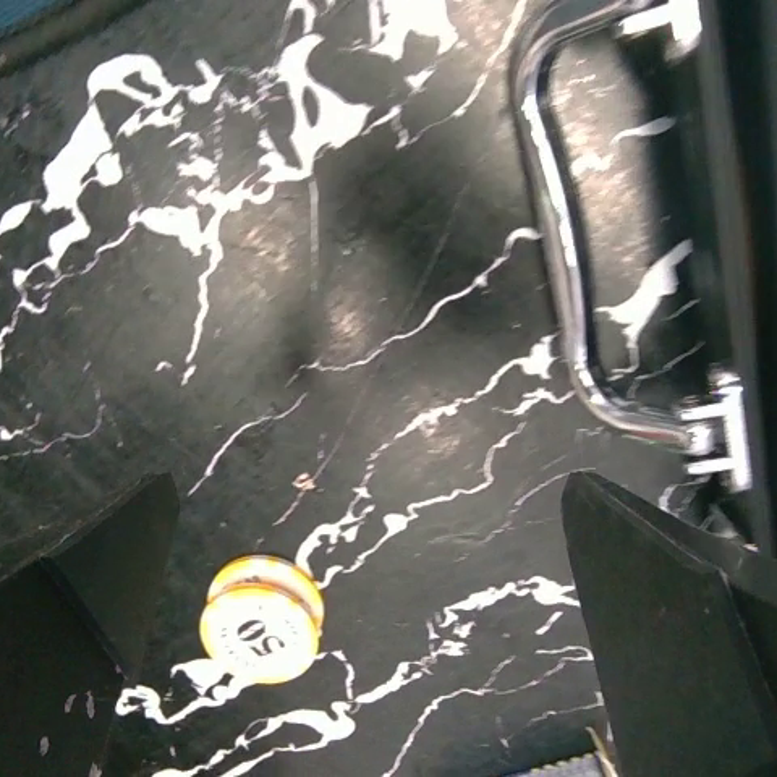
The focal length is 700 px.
Operator: Give the straight-line distance between the yellow chip at 258,630 and the tool tip. Use mm.
Robot: Around 112 mm
